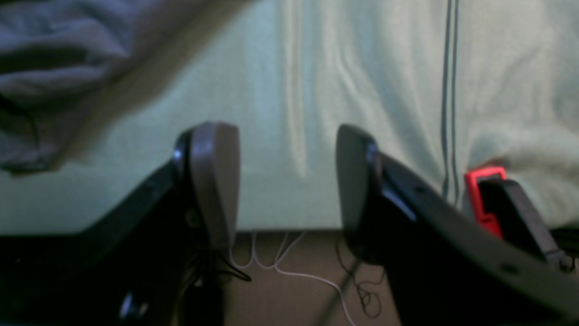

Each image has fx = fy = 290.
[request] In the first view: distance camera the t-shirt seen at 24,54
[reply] 198 millimetres
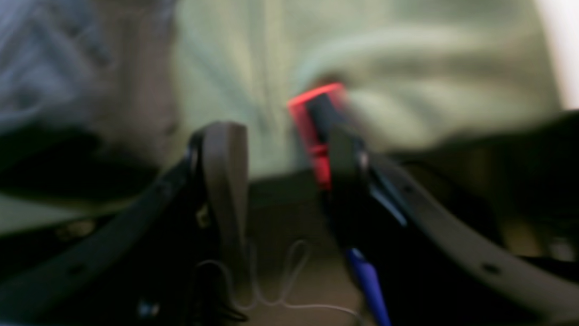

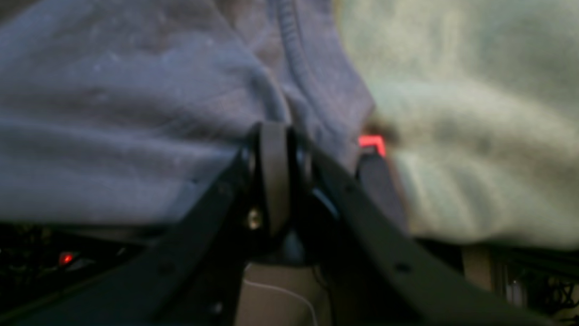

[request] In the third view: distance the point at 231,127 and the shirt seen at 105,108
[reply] 56 millimetres
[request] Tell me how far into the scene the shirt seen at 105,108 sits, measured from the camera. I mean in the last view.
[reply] 125 millimetres
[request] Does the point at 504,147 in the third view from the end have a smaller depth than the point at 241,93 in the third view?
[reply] No
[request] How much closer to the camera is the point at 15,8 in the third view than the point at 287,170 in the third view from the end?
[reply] 88 millimetres
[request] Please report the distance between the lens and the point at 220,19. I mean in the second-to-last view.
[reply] 200 millimetres
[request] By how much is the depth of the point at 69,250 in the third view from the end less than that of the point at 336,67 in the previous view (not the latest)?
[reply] 126 millimetres
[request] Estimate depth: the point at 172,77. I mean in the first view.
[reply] 218 millimetres
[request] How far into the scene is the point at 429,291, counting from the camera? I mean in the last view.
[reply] 52 millimetres
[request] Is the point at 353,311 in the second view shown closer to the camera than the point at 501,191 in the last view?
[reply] No
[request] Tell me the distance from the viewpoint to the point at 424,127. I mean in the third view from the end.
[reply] 231 millimetres
